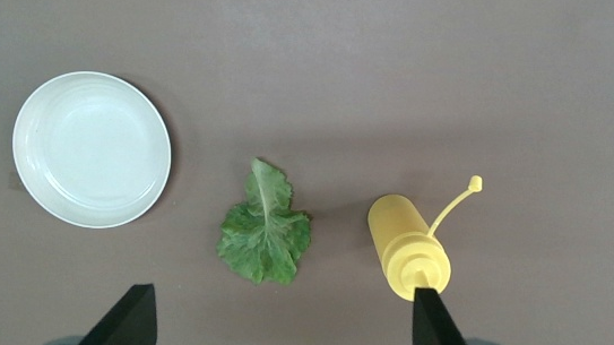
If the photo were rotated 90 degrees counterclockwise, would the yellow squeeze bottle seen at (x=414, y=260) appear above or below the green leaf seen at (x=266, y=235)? Above
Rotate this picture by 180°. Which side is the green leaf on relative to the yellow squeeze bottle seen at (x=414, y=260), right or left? Right
